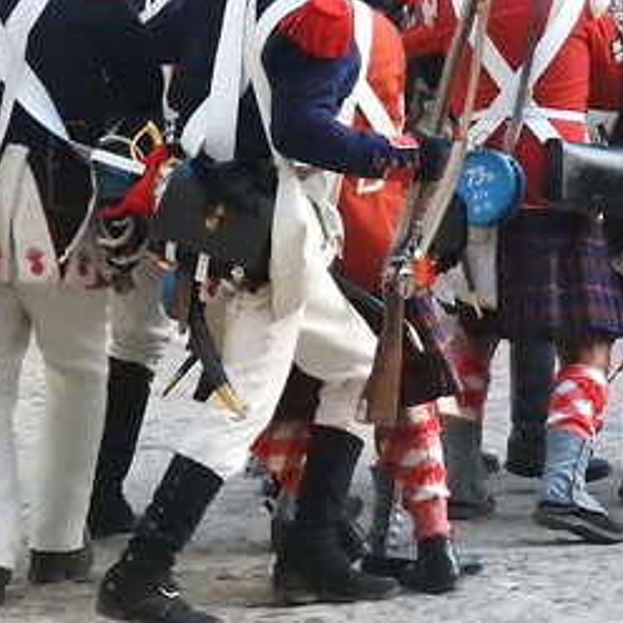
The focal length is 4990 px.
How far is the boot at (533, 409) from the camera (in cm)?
1400.1
